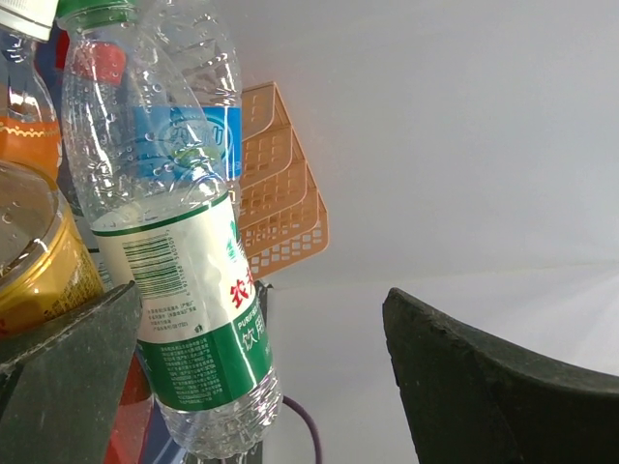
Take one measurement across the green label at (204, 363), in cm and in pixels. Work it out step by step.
Actual size ≈ 5.9 cm
Opposite edges: (151, 383), (268, 341)
Size in the image = √((268 - 151)² + (383 - 341)²) = 124 px
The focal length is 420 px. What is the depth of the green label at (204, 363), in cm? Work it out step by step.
Depth = focal length · actual size / size in the image = 420 · 5.9 / 124 = 20.0 cm
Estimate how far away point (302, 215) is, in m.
0.725
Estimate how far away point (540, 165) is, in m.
0.728
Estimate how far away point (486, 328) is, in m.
1.036
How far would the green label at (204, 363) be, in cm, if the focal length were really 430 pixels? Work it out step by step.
Depth = focal length · actual size / size in the image = 430 · 5.9 / 124 = 20.5 cm
